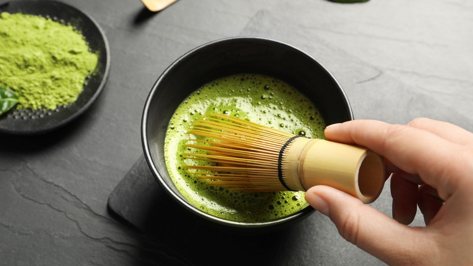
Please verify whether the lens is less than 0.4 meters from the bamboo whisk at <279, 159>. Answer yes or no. Yes.
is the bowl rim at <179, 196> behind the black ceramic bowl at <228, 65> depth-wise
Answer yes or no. No.
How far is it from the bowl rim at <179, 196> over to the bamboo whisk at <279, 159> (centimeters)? 5.6
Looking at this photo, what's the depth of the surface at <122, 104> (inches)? 15.4
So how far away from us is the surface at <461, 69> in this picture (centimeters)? 40.9
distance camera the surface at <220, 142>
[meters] 0.312
